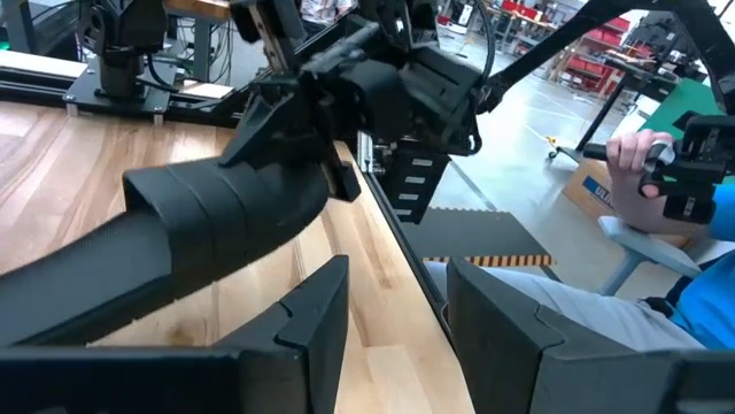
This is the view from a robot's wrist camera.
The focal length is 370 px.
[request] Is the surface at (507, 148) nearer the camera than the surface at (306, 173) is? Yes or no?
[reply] no
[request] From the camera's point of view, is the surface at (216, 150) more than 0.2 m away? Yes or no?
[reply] yes
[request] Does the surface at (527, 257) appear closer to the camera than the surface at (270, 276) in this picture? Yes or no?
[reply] no
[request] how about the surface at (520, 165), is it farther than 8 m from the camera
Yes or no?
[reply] no
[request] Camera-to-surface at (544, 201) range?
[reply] Measured from the camera, the surface at (544, 201) is 3.0 m away.
